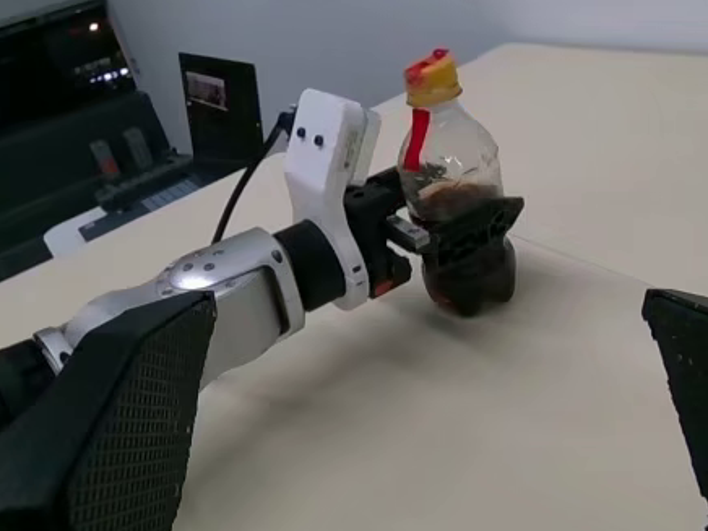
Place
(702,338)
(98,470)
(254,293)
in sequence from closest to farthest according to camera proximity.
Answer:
(98,470)
(702,338)
(254,293)

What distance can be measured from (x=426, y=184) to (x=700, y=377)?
26.8 centimetres

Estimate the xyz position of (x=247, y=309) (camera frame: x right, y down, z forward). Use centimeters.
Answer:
(-5.2, 2.1, 31.3)

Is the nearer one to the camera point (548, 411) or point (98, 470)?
point (98, 470)

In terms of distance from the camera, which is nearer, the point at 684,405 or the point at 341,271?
the point at 684,405

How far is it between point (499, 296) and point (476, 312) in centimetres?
2.0

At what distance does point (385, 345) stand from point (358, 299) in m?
0.053

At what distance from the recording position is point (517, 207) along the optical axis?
36.9cm

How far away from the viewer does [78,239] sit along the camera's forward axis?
0.967 metres

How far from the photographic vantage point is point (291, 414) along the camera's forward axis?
366mm

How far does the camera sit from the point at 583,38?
75.8cm

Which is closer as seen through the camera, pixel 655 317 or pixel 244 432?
pixel 655 317

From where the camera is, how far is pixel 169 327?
3.24 inches

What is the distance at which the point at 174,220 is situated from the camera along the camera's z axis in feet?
2.142

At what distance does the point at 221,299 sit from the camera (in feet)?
0.985

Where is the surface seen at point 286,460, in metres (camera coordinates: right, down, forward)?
(-0.035, 0.102, 0.339)

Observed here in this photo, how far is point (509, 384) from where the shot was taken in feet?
1.131

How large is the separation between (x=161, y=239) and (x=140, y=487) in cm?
57.7

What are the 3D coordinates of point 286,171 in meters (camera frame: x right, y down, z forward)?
(-0.037, -0.052, 0.350)

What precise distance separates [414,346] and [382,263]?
0.198 ft

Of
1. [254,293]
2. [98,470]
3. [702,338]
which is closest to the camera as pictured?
[98,470]

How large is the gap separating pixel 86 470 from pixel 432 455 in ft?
0.907

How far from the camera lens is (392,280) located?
373mm
